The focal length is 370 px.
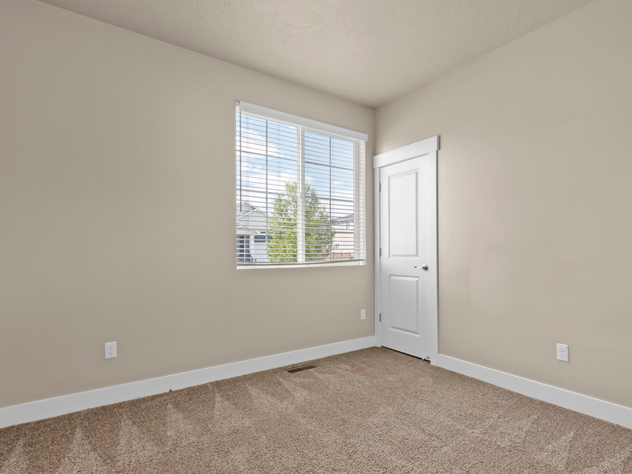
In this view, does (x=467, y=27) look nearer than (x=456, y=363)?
Yes

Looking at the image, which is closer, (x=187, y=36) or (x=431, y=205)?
(x=187, y=36)

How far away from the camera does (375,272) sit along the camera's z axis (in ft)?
13.6

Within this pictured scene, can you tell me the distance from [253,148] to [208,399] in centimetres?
212

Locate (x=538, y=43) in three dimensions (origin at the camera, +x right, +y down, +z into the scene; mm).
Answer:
(1643, -1428, 2656)

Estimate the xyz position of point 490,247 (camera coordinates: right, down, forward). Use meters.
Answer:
(1.45, 0.08, 2.97)

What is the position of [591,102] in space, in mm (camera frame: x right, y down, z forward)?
(1830, -891, 2346)

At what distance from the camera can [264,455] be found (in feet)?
6.39

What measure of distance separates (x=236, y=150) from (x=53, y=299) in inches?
68.4

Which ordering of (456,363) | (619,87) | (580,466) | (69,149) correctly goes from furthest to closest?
(456,363), (69,149), (619,87), (580,466)

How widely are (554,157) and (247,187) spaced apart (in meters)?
2.47

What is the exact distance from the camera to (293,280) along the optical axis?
142 inches

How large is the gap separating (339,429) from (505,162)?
2331 mm

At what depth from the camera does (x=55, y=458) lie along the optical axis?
2.02 metres

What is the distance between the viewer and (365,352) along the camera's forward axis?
3.87 m

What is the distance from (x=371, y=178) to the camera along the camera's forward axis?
4.21 m

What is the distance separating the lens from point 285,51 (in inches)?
121

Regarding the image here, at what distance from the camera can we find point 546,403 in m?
2.48

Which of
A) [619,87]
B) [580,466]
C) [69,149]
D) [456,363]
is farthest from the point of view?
[456,363]

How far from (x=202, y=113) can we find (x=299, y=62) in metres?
0.92

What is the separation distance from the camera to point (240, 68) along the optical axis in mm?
3389

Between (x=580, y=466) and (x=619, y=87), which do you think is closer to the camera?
(x=580, y=466)

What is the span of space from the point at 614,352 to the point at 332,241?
252 centimetres
